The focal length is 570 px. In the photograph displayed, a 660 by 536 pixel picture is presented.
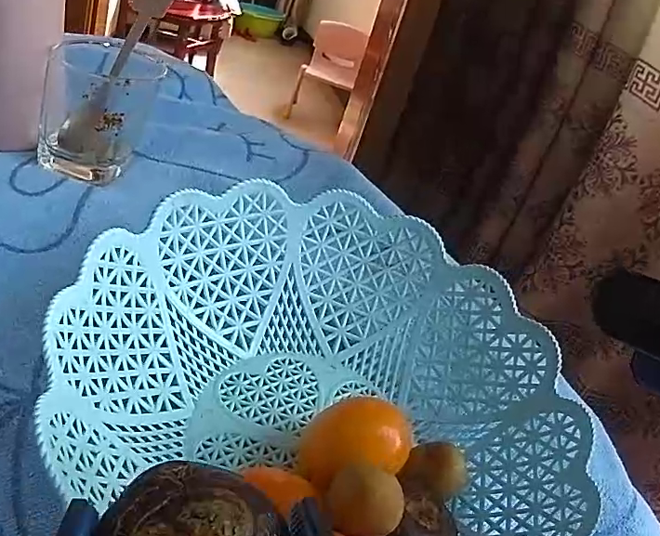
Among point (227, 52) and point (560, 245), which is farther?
point (227, 52)

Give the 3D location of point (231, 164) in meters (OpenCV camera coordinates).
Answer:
(-0.065, -0.072, 0.386)

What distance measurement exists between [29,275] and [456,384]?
21.0cm

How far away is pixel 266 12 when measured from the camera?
4.044m

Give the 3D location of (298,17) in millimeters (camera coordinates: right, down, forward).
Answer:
(-151, -1994, 4249)

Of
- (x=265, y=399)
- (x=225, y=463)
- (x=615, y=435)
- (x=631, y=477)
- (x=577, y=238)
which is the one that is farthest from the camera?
(x=577, y=238)

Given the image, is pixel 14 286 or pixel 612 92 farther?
pixel 612 92

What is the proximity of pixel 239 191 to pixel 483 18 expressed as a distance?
88.5 centimetres

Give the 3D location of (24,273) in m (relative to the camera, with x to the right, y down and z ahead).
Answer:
(-0.144, -0.001, 0.246)

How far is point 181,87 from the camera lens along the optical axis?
45.4cm

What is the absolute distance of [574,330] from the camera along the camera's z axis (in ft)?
2.549

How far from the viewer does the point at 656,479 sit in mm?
530

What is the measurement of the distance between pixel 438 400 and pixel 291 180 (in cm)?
19.1

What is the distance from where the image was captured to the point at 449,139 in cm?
106.5

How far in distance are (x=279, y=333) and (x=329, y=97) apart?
301.9 centimetres

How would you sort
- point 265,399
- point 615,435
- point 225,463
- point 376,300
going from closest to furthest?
point 225,463 → point 265,399 → point 376,300 → point 615,435

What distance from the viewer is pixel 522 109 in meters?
0.900

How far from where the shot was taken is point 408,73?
0.725 metres

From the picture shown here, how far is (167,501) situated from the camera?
0.323 ft

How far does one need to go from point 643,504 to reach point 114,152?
35.8 centimetres

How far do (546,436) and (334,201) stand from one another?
0.143 m

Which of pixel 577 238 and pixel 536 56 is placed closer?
pixel 577 238

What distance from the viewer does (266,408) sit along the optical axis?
233 mm
